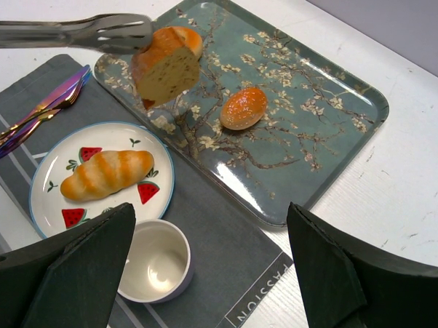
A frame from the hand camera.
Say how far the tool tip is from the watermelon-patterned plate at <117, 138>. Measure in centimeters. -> 34.9 cm
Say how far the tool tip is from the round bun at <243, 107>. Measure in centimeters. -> 30.2 cm
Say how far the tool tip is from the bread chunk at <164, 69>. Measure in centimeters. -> 24.4 cm
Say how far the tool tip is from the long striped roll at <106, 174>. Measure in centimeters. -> 28.4 cm
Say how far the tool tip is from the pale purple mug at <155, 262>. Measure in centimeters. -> 25.3 cm
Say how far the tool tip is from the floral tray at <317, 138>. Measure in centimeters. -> 35.1 cm
